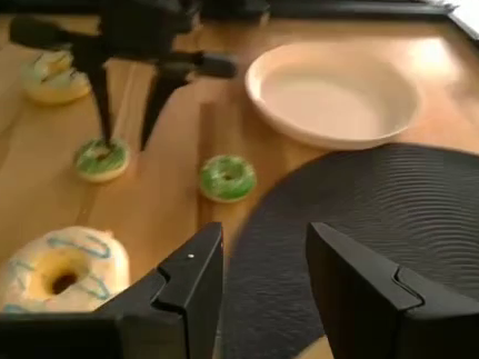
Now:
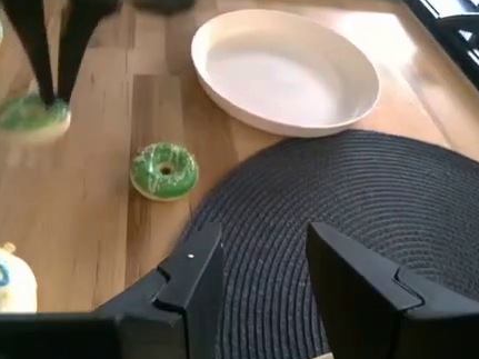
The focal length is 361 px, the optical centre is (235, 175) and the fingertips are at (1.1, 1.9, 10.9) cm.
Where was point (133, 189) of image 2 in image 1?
[201, 192]
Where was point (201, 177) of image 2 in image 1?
[258, 182]
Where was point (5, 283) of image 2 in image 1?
[107, 257]
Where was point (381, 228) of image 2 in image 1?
[423, 228]
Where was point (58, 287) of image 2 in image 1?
[143, 262]
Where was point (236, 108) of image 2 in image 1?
[285, 127]
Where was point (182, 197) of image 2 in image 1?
[242, 198]
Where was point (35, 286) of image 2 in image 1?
[127, 260]
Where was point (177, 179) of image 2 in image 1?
[236, 184]
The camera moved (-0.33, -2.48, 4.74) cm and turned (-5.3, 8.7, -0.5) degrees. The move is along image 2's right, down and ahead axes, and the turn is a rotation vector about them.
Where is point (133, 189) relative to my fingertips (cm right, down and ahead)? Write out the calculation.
Match in image 1: (201, 192)
Lens distortion: small
With the camera's turn undone = (201, 192) rotated by (5.3, -8.7, 0.5) degrees = (144, 158)
Shift in y = 158 - 189 = -31 px
Pixels from centre = 158 - 175 = -17 px
Depth = (focal length * move down - pixels from centre * move ahead) / shift = (361 * (-2.48) - (-17) * 4.74) / (-31) = (-895.28 - (-80.58)) / (-31) = -814.7 / (-31) = 26.3 cm
Right of the camera = (x - centre x) * depth / focal length = (133 - 235) * 26.3 / 361 = -7.4 cm
Down from the camera = (y - centre y) * depth / focal length = (189 - 175) * 26.3 / 361 = 1.0 cm
From the fingertips = (right, down, depth) - fingertips = (-7.4, 1.0, 26.3) - (1.1, 1.9, 10.9) = (-8.5, -0.9, 15.4) cm
Between the fingers? no
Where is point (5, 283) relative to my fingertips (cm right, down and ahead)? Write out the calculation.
Match in image 1: (107, 257)
Lens distortion: small
With the camera's turn undone = (107, 257) rotated by (5.3, -8.7, 0.5) degrees = (43, 225)
Shift in y = 225 - 283 = -58 px
Pixels from centre = 225 - 175 = 50 px
Depth = (focal length * move down - pixels from centre * move ahead) / shift = (361 * (-2.48) - 50 * 4.74) / (-58) = (-895.28 - 237) / (-58) = -1132.28 / (-58) = 19.5 cm
Right of the camera ~ -12.6 cm
Down from the camera ~ 6.0 cm
From the fingertips = (right, down, depth) - fingertips = (-12.6, 6.0, 19.5) - (1.1, 1.9, 10.9) = (-13.7, 4.1, 8.6) cm
Between the fingers? no
